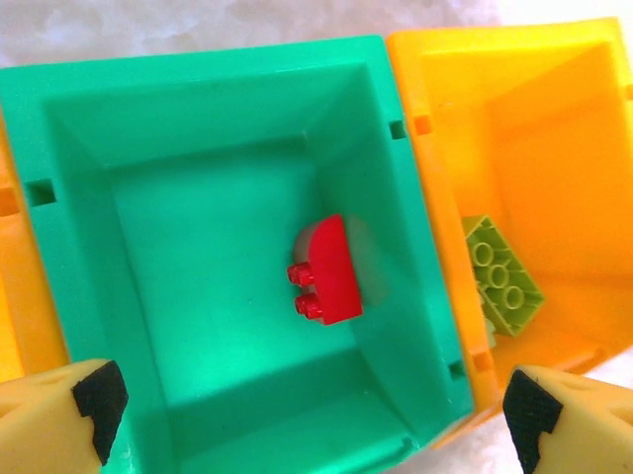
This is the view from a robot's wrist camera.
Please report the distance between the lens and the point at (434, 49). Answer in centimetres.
about 14.4 centimeters

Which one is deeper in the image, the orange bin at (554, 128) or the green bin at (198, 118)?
the orange bin

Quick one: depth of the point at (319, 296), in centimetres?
about 17.4 centimeters

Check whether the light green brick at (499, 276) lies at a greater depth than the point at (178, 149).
yes

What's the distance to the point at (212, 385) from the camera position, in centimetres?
about 18.9 centimeters

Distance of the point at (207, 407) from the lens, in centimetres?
about 18.7 centimeters

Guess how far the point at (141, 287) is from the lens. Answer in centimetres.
about 18.2 centimeters

